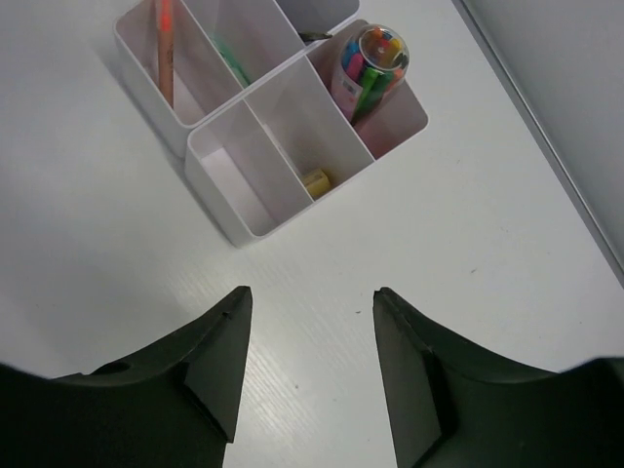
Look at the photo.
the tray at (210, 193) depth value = 308mm
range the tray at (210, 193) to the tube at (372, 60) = 158mm
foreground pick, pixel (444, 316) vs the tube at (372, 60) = the tube at (372, 60)
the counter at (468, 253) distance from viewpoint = 451mm
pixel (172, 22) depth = 291mm
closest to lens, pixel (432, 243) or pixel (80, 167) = pixel (80, 167)
